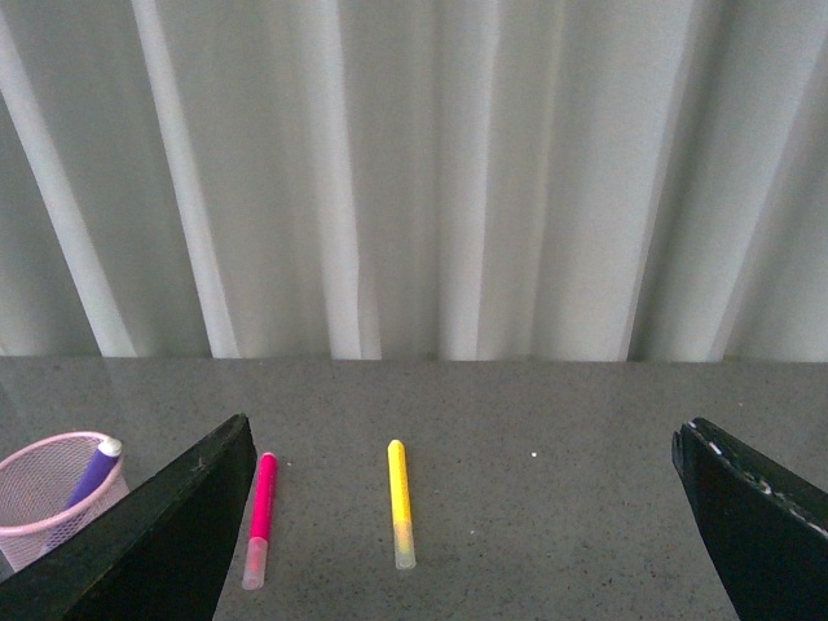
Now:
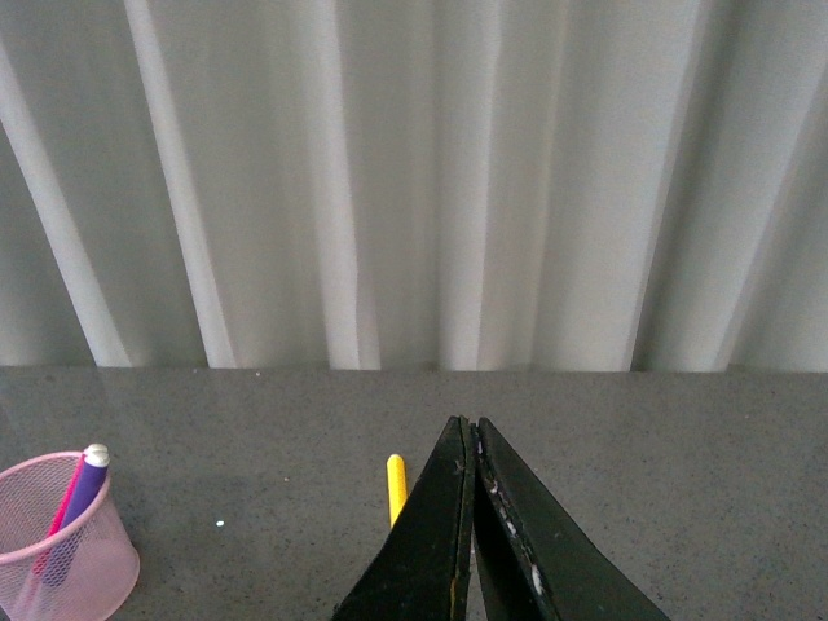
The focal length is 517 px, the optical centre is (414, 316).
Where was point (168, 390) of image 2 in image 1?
[173, 379]
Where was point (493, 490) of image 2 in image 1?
on the gripper
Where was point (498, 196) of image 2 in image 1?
[497, 187]
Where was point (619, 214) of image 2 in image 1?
[615, 205]
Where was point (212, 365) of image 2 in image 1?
[216, 355]
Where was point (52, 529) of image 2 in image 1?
[66, 504]
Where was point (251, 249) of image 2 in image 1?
[254, 240]
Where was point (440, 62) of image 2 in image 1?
[440, 56]
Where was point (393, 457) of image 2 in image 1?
[394, 442]
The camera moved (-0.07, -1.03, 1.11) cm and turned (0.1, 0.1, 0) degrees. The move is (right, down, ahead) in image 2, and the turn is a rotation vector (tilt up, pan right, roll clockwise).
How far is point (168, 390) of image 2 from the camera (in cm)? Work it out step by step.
Same point in image 1: (173, 379)
Lens distortion: small
Without the rotation = (173, 379) rotated by (-0.1, -0.1, 0) degrees = (172, 380)
Disparity in y = 380 - 390 = -10 px
Pixels from centre = 380 - 316 = 64 px
Depth = (focal length × move down - pixels from centre × move ahead) / disparity = (517 × (-1.03) - 64 × 1.11) / (-10) = (-532.51 - 71.04) / (-10) = -603.55 / (-10) = 60.4 cm
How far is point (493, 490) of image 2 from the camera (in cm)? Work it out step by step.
Same point in image 1: it moves with the camera, so can't triangulate
Estimated depth ≈ 7.7 cm
